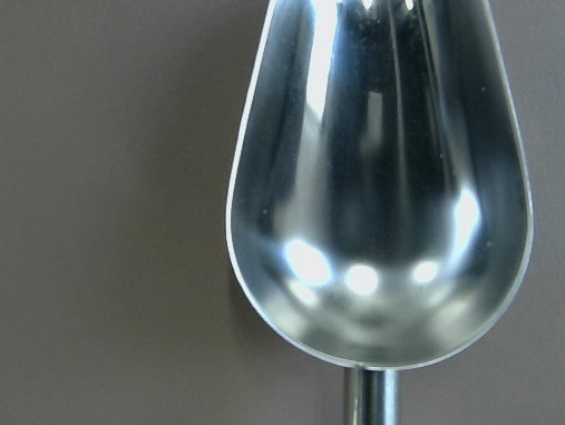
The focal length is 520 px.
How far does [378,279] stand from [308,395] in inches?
2.65

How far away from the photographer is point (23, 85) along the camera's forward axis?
0.222m

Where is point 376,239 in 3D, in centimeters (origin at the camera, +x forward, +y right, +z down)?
(18.6, 3.4, 1.0)

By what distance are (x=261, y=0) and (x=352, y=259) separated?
11.1cm

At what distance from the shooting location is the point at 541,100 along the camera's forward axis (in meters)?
0.202

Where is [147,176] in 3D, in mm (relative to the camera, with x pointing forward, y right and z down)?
(219, -57, -15)

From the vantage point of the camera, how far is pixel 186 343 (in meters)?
0.223

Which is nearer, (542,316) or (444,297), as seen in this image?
(444,297)

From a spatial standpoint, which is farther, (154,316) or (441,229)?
(154,316)

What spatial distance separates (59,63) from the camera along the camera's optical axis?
0.219 metres

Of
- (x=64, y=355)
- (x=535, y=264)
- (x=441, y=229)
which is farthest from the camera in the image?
(x=64, y=355)

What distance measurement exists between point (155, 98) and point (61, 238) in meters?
0.073

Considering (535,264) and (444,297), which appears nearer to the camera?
(444,297)

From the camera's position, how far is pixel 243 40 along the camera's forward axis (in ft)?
0.693

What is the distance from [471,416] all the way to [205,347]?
0.115m

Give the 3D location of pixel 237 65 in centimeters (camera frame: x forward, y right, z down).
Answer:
(21.2, -1.8, -6.1)

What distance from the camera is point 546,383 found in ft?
0.689

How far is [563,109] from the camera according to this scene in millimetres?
202

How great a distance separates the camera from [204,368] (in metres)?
0.223

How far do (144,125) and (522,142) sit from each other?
0.154 meters

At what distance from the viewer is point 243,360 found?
0.221 m

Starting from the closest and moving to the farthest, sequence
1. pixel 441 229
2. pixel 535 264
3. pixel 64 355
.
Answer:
pixel 441 229 → pixel 535 264 → pixel 64 355

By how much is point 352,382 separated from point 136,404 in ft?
0.313
